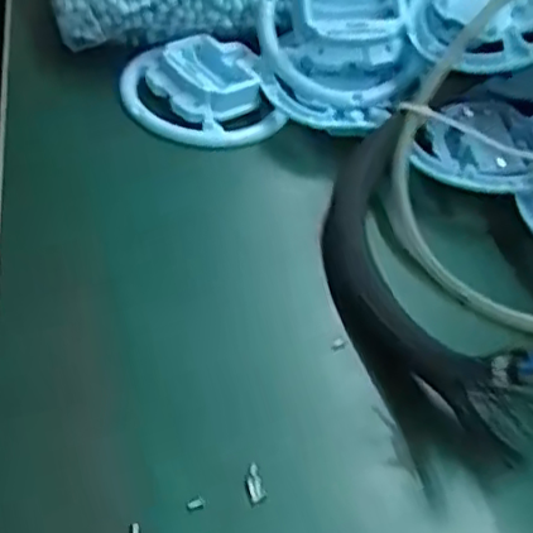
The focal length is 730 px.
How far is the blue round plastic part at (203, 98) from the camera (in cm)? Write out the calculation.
Edges: (130, 116), (287, 117)
True span ≈ 9.7 cm
Span in the image = √((287 − 130)² + (117 − 116)²) = 157 px
Distance = focal length × true span ÷ span in the image = 730 × 9.7 ÷ 157 = 45.1 cm
